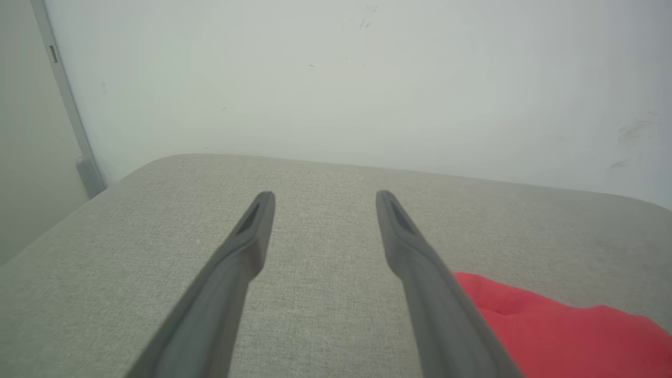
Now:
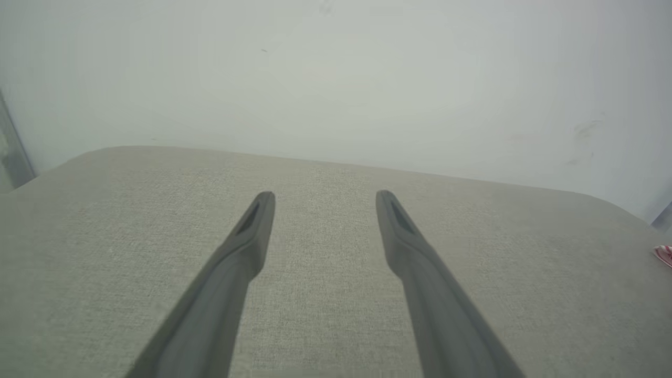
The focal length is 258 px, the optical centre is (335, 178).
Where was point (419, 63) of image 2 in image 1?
[456, 70]
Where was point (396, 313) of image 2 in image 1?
hidden
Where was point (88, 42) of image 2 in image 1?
[154, 63]
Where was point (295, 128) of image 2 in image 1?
[335, 136]
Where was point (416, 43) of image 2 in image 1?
[452, 51]
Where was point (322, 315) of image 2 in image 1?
[382, 299]
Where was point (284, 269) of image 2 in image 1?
[344, 260]
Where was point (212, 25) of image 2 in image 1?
[263, 44]
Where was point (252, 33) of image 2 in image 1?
[298, 50]
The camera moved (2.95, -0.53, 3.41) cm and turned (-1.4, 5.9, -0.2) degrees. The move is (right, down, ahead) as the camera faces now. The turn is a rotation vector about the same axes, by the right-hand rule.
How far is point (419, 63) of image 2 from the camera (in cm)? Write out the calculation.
Match in image 1: (456, 70)
Lens distortion: small
Without the rotation = (456, 70) rotated by (1.4, -5.9, 0.2) degrees = (426, 68)
Disparity in x = 426 - 419 = 7 px, too small to triangulate
Depth ≈ 54.8 cm
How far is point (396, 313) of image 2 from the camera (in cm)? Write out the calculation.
Match in image 1: hidden, so can't triangulate
Depth ≈ 22.2 cm
